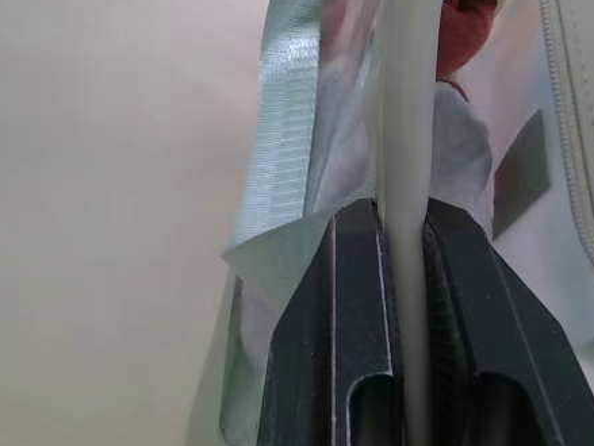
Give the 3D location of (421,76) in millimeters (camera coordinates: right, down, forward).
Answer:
(20, -23, 82)

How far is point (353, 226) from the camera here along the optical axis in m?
0.07

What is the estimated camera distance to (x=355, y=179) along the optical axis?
0.11m

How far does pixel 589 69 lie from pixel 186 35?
216 millimetres

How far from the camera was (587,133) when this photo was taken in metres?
0.10

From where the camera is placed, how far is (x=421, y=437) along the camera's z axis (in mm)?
69

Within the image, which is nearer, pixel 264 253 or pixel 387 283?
pixel 387 283

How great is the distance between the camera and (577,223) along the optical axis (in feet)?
0.30

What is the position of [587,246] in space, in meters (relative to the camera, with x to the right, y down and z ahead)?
(0.050, 0.004, 0.089)

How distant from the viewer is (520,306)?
0.207 ft

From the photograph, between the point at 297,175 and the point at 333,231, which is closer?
the point at 333,231

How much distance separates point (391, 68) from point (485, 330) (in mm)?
43

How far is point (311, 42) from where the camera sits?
159 millimetres

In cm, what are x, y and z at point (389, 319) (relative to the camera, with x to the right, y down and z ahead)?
(1.1, 1.1, 6.3)

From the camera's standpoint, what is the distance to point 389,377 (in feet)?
0.19

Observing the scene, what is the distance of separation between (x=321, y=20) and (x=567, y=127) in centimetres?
8.6

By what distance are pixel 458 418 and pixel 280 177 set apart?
9.7 cm

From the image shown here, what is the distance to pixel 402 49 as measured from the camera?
8.2cm

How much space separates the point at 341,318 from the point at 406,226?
0.063 feet

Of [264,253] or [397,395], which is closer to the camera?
[397,395]

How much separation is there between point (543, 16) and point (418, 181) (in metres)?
0.06
